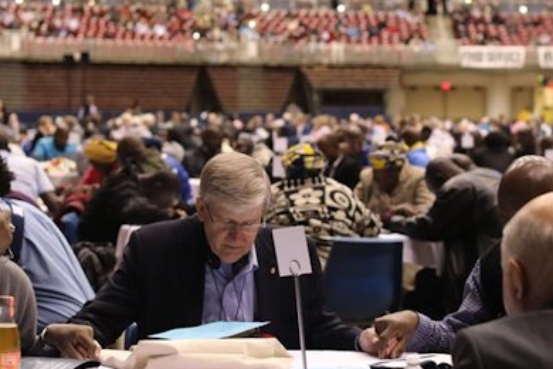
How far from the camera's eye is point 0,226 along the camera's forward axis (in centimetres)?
419

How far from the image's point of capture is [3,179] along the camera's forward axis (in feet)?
19.9

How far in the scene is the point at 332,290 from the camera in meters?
8.20

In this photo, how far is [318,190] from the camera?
27.3 ft

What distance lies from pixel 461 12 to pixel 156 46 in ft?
31.0

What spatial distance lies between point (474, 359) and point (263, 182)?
1874mm

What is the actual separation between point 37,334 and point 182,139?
497 inches

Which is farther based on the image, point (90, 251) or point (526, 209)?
point (90, 251)

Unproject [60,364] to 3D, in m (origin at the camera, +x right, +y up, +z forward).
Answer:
(-0.65, -0.54, 4.30)

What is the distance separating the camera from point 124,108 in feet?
116

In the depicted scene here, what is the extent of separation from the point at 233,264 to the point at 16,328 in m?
1.14

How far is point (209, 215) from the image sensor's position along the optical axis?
475 cm

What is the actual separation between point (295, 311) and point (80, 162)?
398 inches

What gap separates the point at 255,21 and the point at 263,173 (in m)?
33.3

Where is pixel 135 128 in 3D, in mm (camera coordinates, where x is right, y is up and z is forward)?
(-1984, 788, 20006)

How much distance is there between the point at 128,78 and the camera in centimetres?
3593

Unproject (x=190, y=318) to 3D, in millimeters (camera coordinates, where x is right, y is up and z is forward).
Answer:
(-297, -464, 4940)

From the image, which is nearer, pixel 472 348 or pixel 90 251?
pixel 472 348

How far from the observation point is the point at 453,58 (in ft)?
125

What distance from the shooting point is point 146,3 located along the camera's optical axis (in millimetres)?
37170
